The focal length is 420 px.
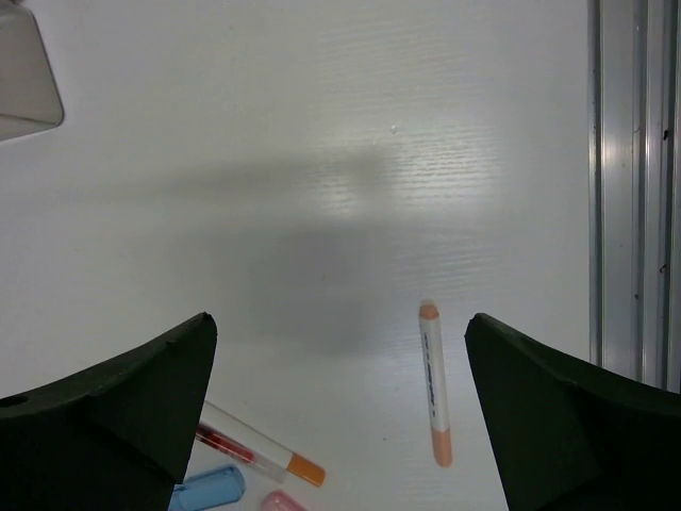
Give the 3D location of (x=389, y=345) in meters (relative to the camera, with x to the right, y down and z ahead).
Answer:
(0.030, 0.061, 0.301)

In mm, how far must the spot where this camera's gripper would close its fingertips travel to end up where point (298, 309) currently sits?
155

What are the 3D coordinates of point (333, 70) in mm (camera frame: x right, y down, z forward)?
(-9, -122, 269)

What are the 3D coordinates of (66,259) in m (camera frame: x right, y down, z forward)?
(-0.205, -0.001, 0.302)

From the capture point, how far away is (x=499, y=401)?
0.385 feet

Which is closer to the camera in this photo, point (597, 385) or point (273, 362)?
point (597, 385)

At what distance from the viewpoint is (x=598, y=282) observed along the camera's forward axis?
290 mm

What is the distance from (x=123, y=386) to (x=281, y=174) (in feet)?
0.701

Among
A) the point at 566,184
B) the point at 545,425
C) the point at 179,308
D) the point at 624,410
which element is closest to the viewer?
the point at 624,410

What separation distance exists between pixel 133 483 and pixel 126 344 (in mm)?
252

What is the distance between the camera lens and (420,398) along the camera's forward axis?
30.7cm

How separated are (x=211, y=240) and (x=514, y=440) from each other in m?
0.240

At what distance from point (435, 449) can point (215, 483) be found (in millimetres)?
171

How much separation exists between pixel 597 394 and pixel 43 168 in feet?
1.143

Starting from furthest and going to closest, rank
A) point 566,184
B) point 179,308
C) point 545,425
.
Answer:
point 179,308 > point 566,184 > point 545,425

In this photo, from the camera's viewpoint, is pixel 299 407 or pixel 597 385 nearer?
pixel 597 385

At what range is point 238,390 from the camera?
0.314m

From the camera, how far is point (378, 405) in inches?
12.20

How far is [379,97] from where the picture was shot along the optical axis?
0.270 metres

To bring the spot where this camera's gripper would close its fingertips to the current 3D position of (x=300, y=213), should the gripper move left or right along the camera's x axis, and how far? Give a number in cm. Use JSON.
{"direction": "left", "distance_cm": 3.0}

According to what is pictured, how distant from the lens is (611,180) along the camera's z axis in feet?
0.908

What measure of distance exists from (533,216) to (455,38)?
0.125 m

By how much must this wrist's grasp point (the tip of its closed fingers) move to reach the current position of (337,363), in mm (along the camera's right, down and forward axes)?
(-5, 53, 157)

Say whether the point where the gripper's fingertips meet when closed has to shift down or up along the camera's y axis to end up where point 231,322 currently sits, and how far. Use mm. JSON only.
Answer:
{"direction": "down", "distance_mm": 23}

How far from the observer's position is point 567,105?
10.43 inches

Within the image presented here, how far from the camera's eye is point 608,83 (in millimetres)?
265

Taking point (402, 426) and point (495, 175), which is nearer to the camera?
point (495, 175)
